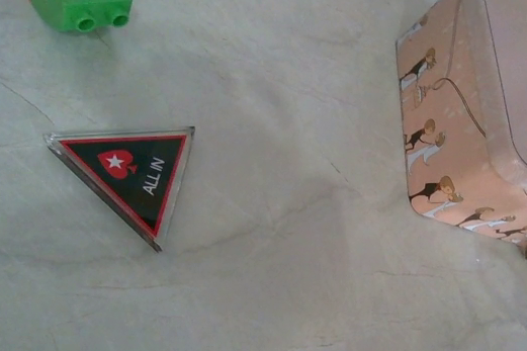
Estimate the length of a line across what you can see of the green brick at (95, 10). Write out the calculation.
Actual size ≈ 4.3 cm
Endpoints: (36, 10), (129, 10)
Size in pixels = 129 − 36 = 93 px
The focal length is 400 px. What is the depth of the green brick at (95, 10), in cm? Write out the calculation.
Depth = focal length × actual size / size in pixels = 400 × 4.3 / 93 = 18.5 cm
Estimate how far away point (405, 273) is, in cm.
27.1
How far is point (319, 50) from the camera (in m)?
0.294
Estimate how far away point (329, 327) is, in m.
0.227
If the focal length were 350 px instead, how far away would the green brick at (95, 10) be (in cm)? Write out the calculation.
Depth = focal length × actual size / size in pixels = 350 × 4.3 / 93 = 16.2 cm
